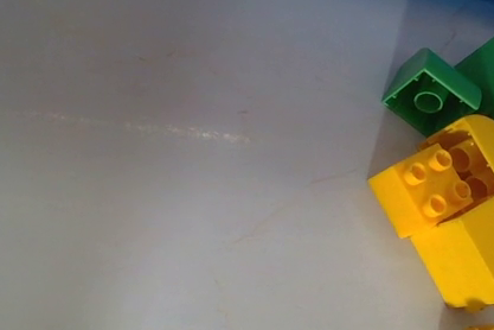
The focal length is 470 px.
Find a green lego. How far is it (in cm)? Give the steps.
Location: (429, 94)
Edges: (411, 123), (453, 69)
Size in pixels = sqrt((453 - 411)^2 + (123 - 69)^2) = 68 px
Actual size: about 3.1 cm
Distance from the camera = focal length * actual size / size in pixels = 470 * 3.1 / 68 = 21.4 cm
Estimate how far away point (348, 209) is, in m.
0.212
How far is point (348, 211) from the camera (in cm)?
21.2
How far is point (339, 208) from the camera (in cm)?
21.1
